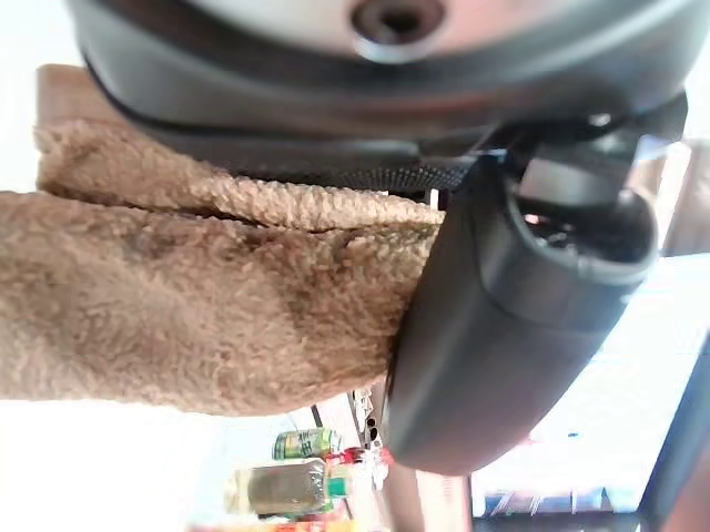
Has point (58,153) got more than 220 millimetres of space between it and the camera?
no

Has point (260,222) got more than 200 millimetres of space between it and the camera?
no

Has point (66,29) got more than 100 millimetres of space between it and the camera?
yes

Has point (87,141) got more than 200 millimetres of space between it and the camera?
no

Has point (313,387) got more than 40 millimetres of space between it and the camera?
yes

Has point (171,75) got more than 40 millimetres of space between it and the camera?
yes

